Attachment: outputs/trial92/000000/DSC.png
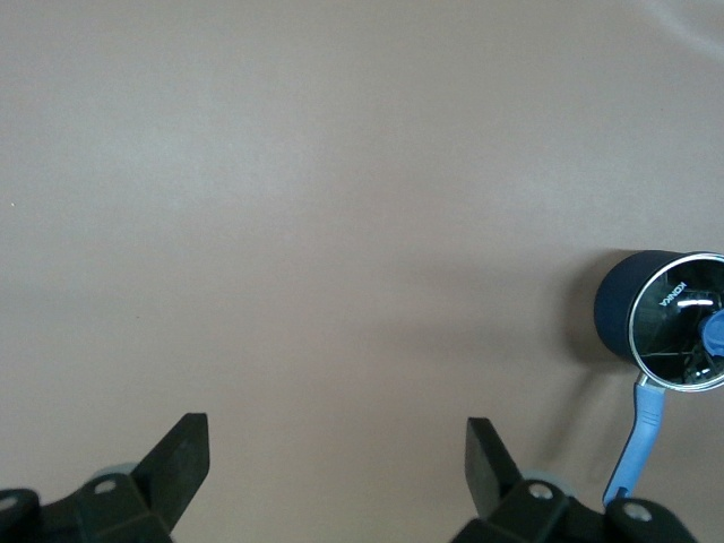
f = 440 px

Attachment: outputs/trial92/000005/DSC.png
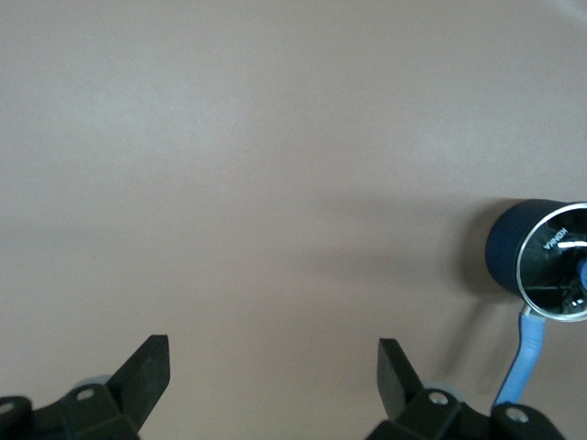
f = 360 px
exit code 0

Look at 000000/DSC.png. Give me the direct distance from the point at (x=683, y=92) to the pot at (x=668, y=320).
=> 300 mm
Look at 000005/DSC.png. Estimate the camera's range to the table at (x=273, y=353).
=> 589 mm
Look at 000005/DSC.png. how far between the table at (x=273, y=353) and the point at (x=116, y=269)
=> 285 mm
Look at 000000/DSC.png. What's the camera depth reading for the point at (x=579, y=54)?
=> 556 mm
